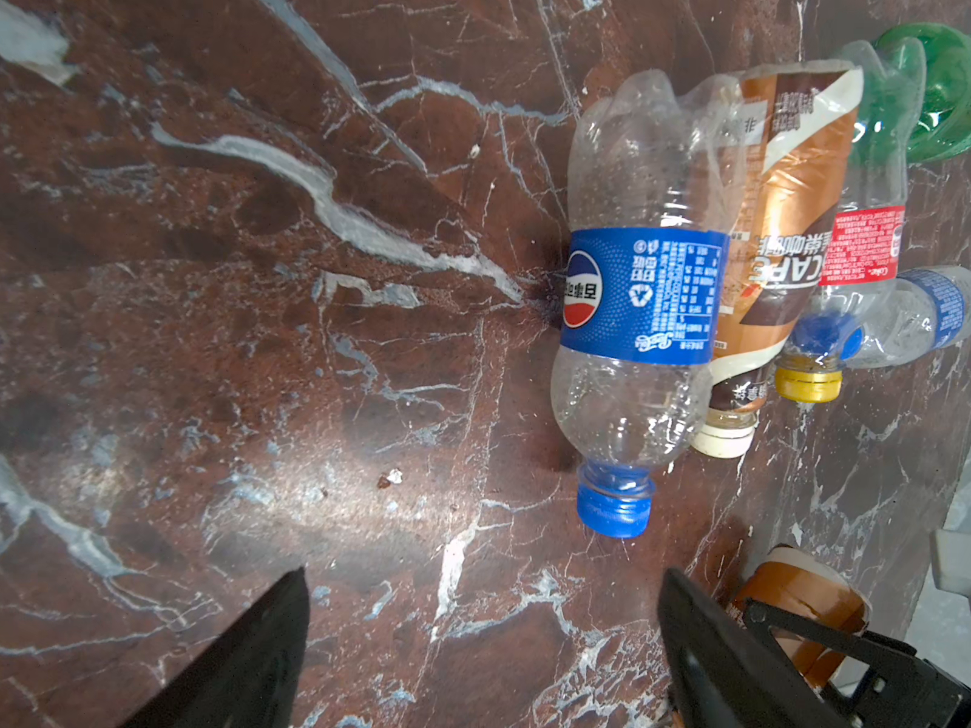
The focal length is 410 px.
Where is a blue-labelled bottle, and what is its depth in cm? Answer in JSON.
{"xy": [656, 153], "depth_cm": 12.9}
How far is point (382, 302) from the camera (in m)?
0.147
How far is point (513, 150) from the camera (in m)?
0.161
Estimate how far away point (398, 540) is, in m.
0.166
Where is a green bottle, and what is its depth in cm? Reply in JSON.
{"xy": [960, 102], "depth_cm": 20.8}
